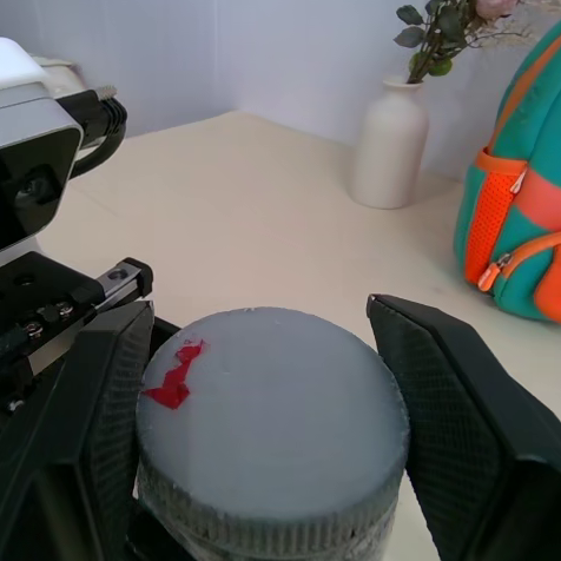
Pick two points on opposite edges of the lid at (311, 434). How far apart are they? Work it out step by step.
Physical span ≈ 4.5 cm
Opposite edges: (137, 434), (408, 434)
Span in pixels = 408 - 137 = 271 px
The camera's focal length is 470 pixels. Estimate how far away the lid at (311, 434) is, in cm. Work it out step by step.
Distance = focal length * physical span / span in pixels = 470 * 4.5 / 271 = 7.8 cm
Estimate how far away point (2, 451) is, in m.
0.06
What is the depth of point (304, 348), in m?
0.09
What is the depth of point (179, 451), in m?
0.08
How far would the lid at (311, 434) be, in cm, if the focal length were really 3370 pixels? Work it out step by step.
Distance = focal length * physical span / span in pixels = 3370 * 4.5 / 271 = 56.0 cm
